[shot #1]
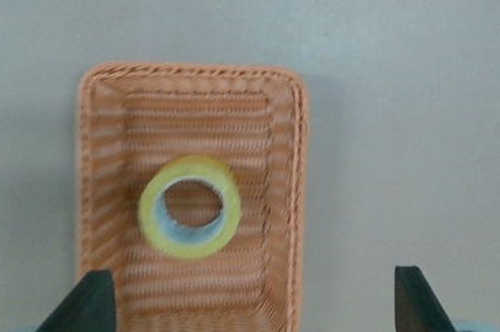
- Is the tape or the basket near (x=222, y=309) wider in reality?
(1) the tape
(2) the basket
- 2
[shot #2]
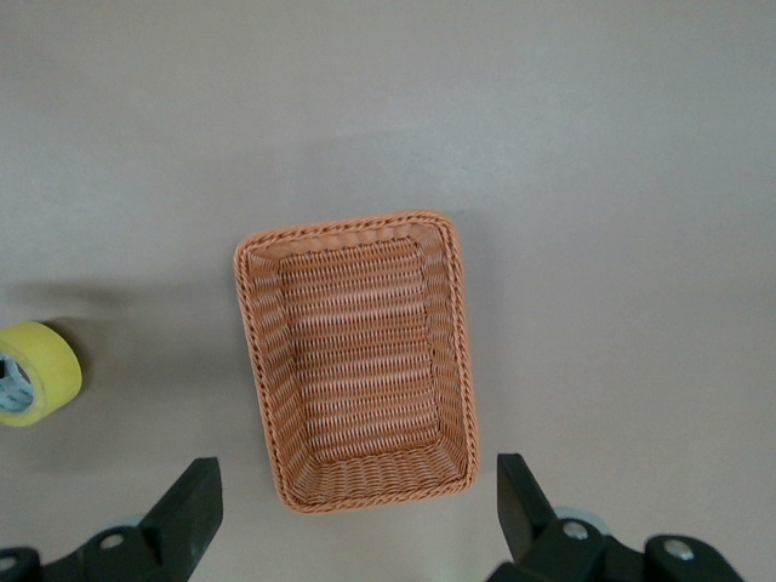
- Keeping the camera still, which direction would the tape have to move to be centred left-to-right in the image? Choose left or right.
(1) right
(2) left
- 1
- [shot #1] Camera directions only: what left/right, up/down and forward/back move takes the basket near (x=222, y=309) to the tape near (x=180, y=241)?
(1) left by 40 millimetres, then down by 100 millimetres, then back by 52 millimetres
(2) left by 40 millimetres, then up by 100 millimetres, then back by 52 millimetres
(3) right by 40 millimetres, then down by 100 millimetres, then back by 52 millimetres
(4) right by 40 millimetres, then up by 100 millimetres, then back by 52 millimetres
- 2
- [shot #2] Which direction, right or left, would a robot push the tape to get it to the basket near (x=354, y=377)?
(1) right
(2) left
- 1
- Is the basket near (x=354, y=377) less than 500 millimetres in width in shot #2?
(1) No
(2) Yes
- 2
